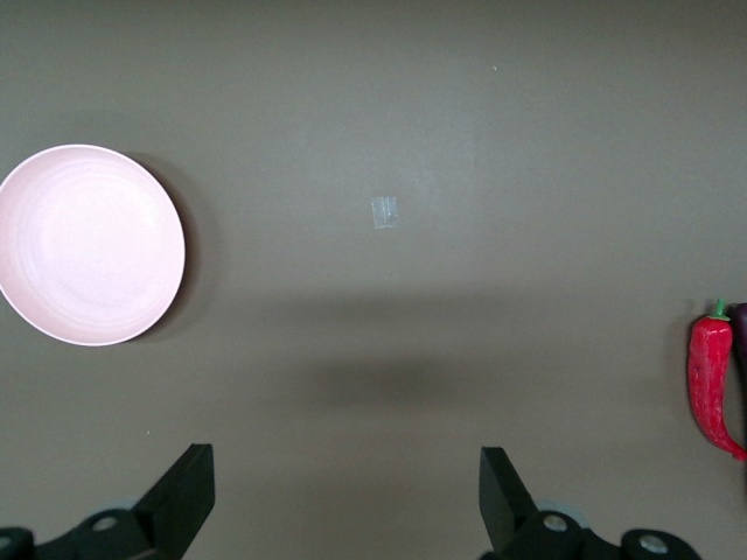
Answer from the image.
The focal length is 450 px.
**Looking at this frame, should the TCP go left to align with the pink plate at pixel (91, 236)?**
yes

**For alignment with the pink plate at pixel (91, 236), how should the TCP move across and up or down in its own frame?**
left: 28.4 centimeters / up: 8.6 centimeters

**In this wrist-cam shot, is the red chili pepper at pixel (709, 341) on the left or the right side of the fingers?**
right

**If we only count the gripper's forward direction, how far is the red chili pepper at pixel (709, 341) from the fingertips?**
27.0 centimeters

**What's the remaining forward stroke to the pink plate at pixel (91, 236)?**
30.6 centimeters

